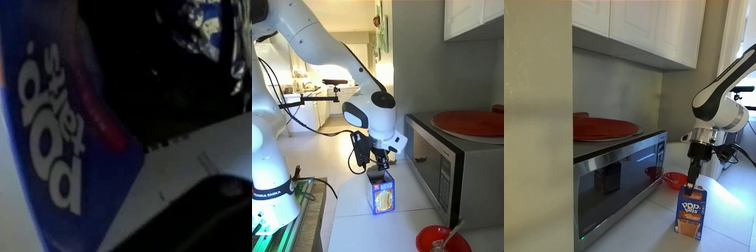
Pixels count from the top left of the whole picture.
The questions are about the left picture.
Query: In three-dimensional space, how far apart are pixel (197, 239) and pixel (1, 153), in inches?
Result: That's roughly 8 inches.
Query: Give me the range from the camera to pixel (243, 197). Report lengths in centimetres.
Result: That's 12 centimetres.
